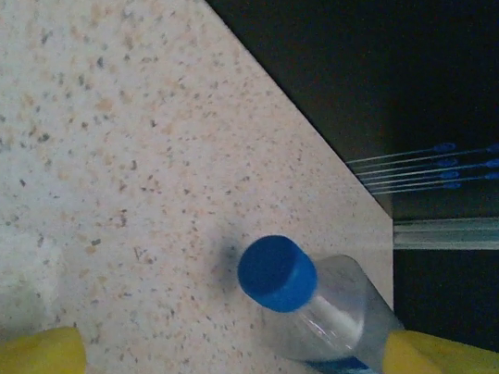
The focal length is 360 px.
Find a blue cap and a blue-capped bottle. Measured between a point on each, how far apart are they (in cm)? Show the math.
Blue cap: at (277, 271), depth ≈ 14.9 cm
Blue-capped bottle: at (328, 318), depth ≈ 16.6 cm
Offset across the image ≈ 3.6 cm
Depth offset = 16.6 − 14.9 = 1.7 cm
Straight-line distance = √(offset across the image² + depth offset²) = √(3.6² + 1.7²) = 4.0 cm
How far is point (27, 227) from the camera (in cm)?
9.7
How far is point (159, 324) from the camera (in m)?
0.14
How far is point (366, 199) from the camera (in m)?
0.42
